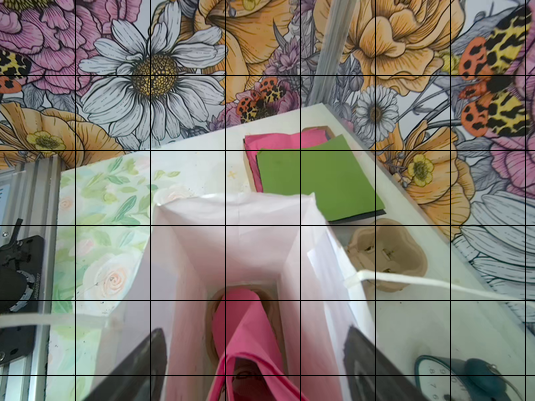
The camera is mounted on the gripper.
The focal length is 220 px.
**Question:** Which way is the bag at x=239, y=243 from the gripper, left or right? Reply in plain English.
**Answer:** It's left for the bag at x=239, y=243.

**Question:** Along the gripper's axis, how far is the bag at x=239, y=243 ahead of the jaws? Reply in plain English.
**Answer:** Close to 11.9 centimeters.

